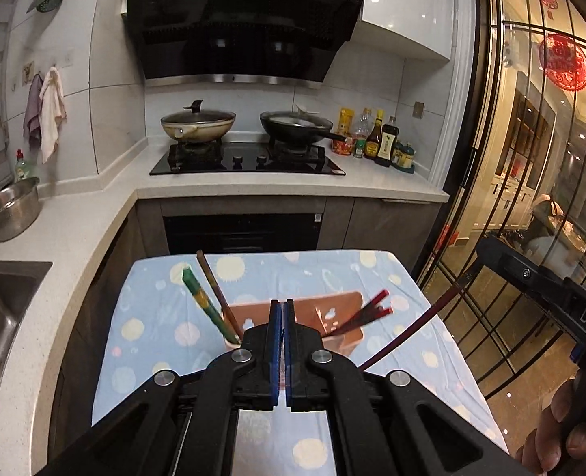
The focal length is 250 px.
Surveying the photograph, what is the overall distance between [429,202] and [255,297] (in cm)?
94.8

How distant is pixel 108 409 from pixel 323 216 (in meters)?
0.888

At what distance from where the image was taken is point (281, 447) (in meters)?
0.253

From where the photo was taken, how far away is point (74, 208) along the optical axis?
1.788 feet

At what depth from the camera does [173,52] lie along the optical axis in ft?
2.567

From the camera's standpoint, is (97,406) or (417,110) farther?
(417,110)

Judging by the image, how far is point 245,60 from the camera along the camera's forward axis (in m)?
0.925

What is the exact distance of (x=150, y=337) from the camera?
0.358 m

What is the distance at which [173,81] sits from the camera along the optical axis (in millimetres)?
935

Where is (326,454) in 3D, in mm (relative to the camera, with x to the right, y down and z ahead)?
(51, 301, 249)

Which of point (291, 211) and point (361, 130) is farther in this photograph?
point (361, 130)

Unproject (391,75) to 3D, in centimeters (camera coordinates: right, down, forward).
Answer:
(60.2, -97.7, 118.7)

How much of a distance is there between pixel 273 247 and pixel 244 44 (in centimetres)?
91.1

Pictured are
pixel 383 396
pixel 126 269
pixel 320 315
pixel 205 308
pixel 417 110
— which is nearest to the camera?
pixel 383 396

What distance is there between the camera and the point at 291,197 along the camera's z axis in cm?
86.8

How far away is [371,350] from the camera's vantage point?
0.411 meters

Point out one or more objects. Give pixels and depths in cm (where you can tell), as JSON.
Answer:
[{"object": "steel bowl", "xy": [12, 212]}, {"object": "pink utensil holder", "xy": [322, 307], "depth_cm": 33.2}, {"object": "glass door", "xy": [525, 161]}, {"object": "green-handled utensil", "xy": [205, 303], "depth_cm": 20.4}, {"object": "stove", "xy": [247, 161], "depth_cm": 96.0}]

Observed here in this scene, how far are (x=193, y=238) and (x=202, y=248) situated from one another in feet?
0.193
